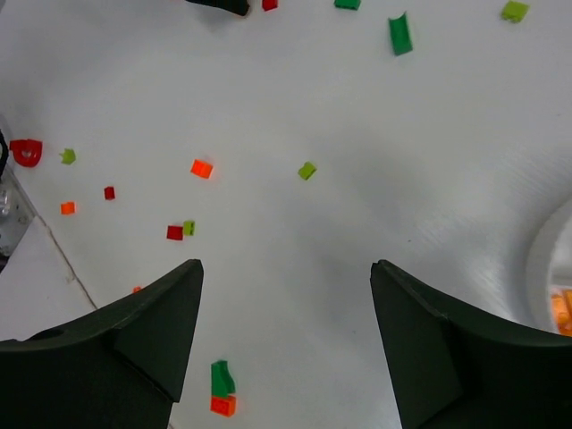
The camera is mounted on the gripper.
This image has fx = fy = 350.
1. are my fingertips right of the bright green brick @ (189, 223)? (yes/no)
Yes
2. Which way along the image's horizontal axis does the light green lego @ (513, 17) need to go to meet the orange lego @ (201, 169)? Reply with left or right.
Left
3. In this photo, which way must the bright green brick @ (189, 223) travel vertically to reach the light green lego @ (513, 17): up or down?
Up
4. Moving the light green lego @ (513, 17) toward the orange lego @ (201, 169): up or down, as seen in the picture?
Down
